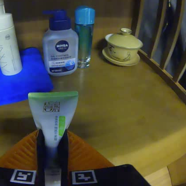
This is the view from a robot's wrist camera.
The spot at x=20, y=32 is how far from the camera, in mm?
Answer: 276 millimetres
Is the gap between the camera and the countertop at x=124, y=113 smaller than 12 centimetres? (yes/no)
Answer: No
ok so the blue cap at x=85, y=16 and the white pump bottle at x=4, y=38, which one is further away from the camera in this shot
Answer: The blue cap
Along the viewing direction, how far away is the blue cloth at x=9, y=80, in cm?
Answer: 21.2 centimetres
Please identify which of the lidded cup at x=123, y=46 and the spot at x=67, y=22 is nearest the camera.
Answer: The spot at x=67, y=22
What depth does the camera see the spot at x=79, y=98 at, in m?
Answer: 0.242 metres
